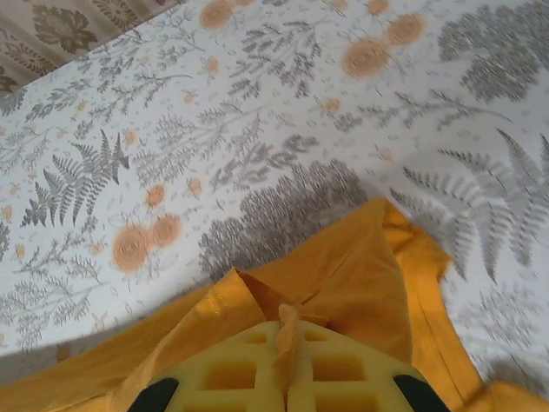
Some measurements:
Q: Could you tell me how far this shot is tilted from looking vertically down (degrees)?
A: 24
